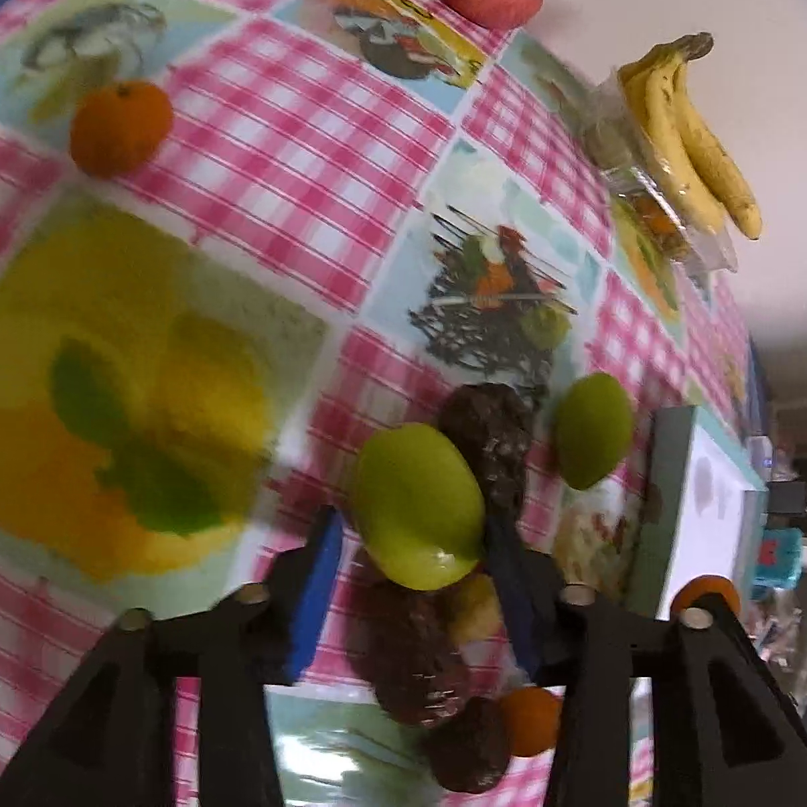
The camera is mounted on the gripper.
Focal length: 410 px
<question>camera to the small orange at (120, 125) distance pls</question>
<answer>Close to 0.078 m.</answer>
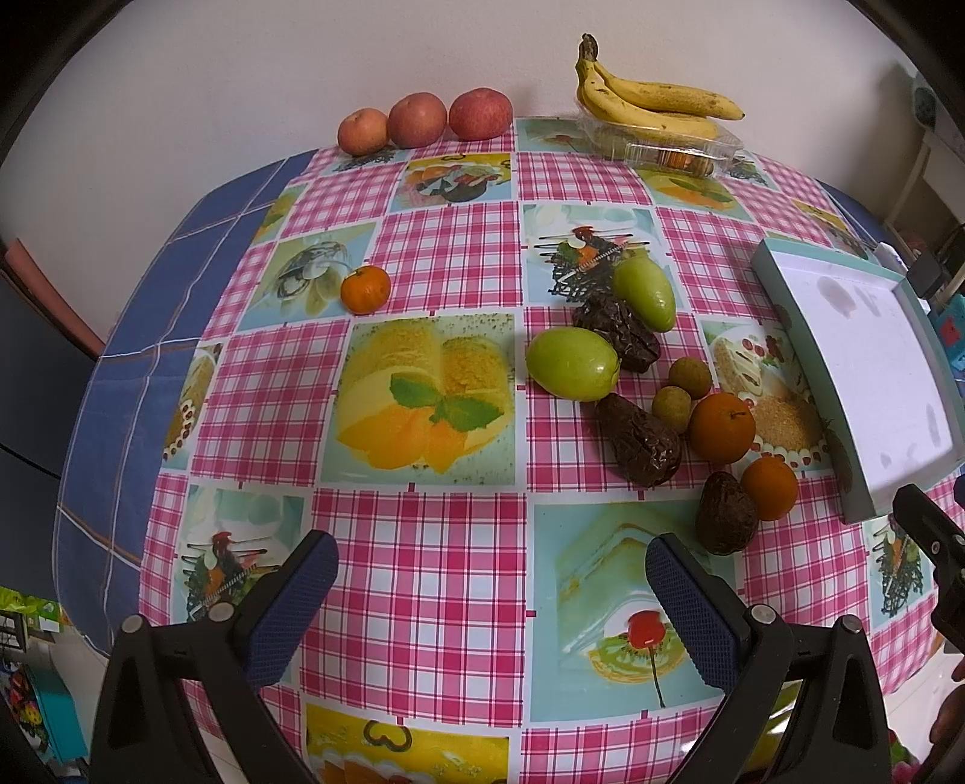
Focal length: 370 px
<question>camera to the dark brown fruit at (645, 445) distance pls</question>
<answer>Close to 0.165 m.</answer>
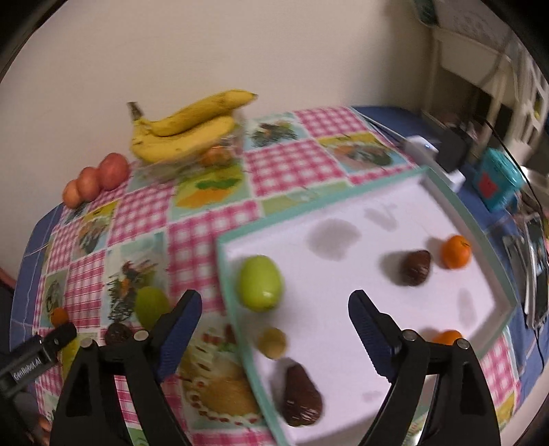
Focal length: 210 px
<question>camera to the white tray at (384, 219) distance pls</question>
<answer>Close to 0.221 m.</answer>
